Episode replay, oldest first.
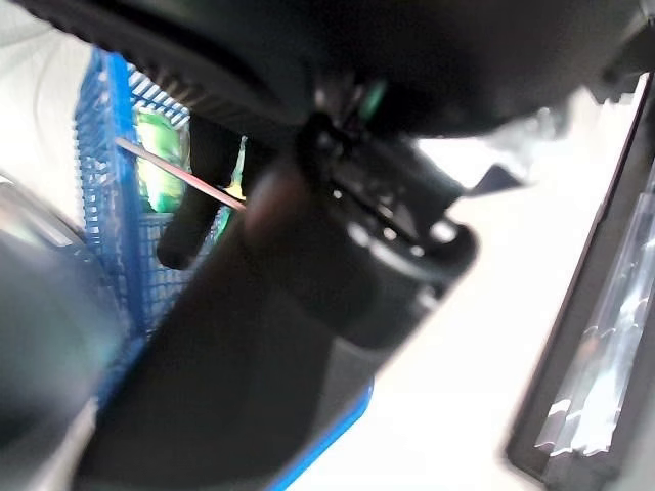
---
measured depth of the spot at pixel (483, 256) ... 81.1 centimeters
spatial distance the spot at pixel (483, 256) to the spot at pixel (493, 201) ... 15.1 centimeters
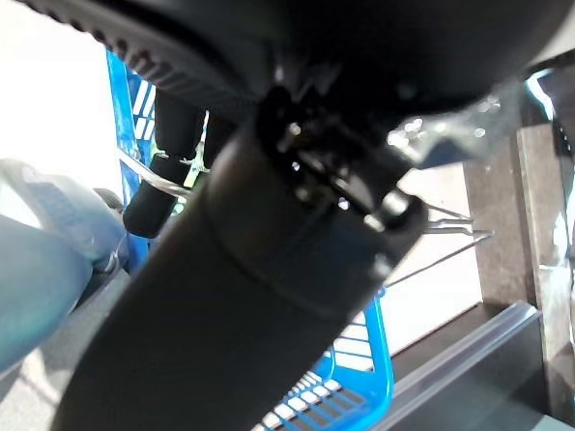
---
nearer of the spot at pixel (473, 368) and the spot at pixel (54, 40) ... the spot at pixel (54, 40)
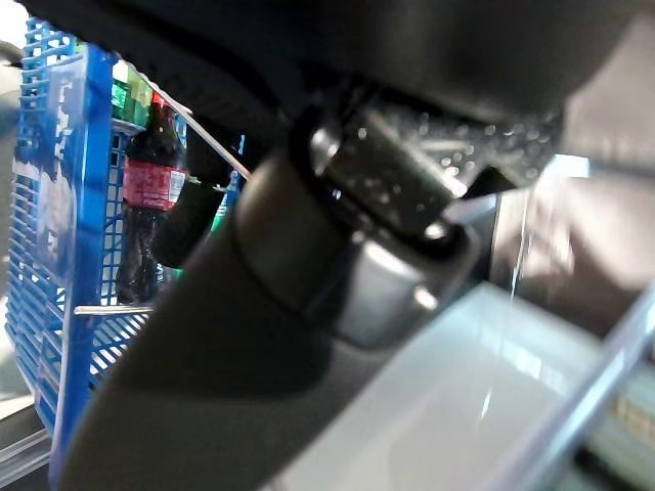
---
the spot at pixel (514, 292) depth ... 100.0 centimeters
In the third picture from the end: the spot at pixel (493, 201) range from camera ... 82.6 centimeters
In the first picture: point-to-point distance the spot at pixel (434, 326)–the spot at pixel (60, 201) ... 75.3 centimeters
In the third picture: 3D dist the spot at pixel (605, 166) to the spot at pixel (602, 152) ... 3.4 centimeters
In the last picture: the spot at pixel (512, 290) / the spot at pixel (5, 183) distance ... 119.5 centimeters
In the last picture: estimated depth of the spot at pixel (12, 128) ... 39.4 centimeters
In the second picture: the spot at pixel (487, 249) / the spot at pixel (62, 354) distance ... 96.8 centimeters
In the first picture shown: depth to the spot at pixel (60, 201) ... 45.0 centimeters
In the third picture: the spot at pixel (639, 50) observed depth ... 64.9 centimeters
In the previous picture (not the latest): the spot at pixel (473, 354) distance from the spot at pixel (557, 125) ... 62.2 centimeters
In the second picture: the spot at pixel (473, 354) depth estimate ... 60.8 centimeters
